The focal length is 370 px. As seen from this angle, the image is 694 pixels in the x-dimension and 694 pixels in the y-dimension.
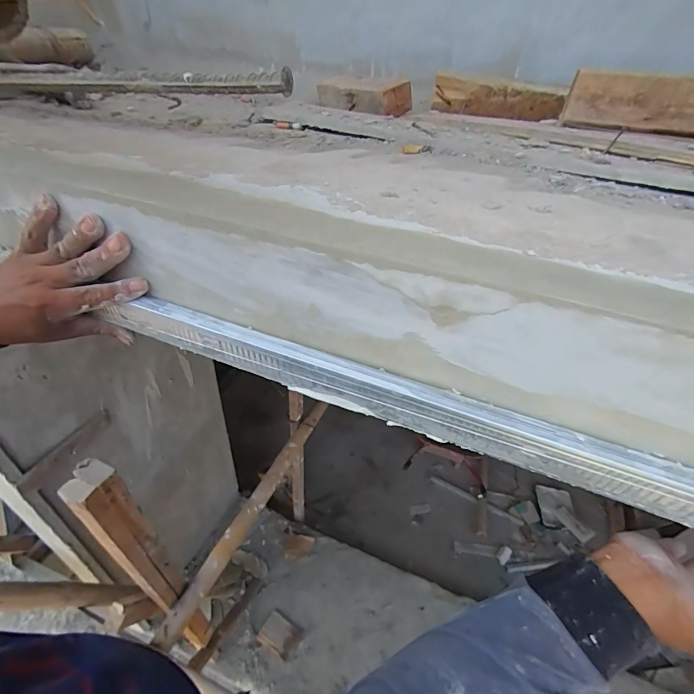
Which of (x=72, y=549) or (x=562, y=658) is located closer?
(x=562, y=658)

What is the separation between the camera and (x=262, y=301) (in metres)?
0.280

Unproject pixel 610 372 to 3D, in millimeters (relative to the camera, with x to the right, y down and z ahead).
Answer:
(151, 15, 211)

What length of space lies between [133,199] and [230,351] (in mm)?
130

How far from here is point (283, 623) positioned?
209.2 centimetres

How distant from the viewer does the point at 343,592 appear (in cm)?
220.1

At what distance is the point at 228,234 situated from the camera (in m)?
0.253

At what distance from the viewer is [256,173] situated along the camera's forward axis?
1.194ft

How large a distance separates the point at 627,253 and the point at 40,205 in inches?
17.95

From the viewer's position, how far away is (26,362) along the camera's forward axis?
3.413 ft

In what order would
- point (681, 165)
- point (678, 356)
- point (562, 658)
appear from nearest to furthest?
point (678, 356) < point (562, 658) < point (681, 165)

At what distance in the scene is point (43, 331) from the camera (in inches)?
13.00

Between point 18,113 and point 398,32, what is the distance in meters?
0.676

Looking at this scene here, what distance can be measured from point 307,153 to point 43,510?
1.402 m

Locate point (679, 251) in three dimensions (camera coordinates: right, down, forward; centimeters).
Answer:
(25.0, -7.2, 27.7)

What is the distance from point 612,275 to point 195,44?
45.90 inches

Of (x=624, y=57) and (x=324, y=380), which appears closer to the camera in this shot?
(x=324, y=380)

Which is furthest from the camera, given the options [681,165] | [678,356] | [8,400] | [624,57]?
[8,400]

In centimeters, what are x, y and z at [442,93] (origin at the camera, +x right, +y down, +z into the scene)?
(17.7, -46.7, 67.8)

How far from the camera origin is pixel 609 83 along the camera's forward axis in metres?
0.497

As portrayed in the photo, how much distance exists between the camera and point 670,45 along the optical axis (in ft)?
2.068

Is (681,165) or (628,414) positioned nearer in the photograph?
(628,414)

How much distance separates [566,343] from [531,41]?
0.740m
